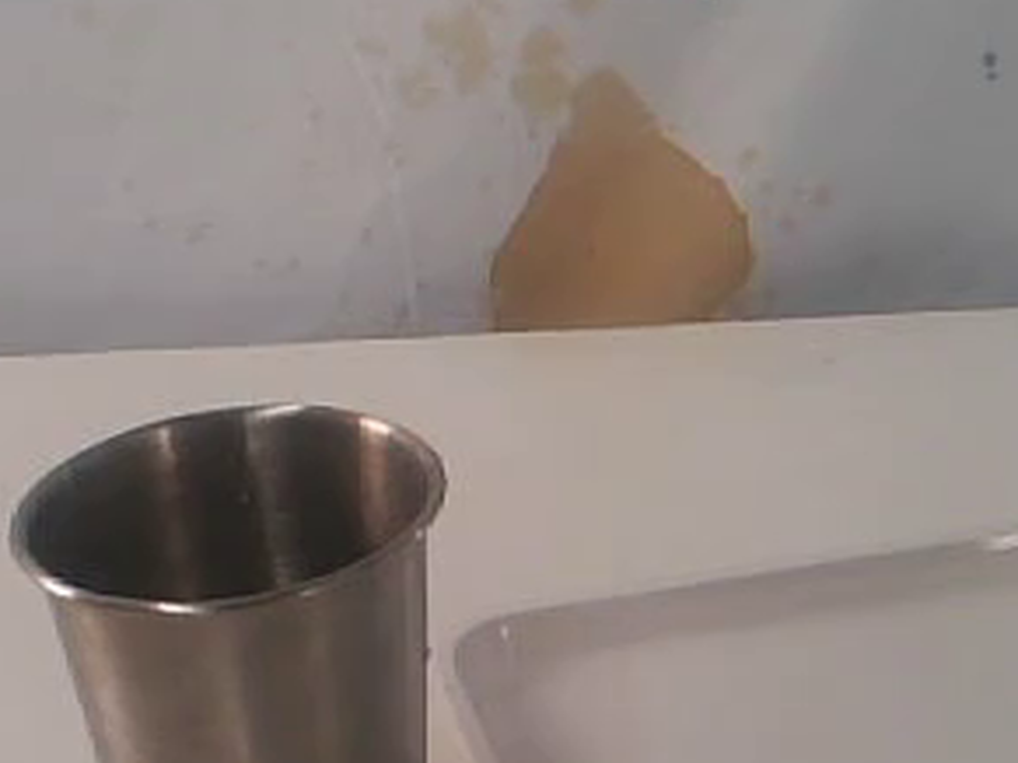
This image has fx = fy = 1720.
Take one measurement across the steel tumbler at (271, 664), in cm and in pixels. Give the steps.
True size ≈ 6.9 cm
Edge pixels: (90, 728), (423, 611)
Size in the image = sqrt((423 - 90)^2 + (728 - 611)^2) = 353 px
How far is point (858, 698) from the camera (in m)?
0.46
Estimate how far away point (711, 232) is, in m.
0.72
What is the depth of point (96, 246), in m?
0.73
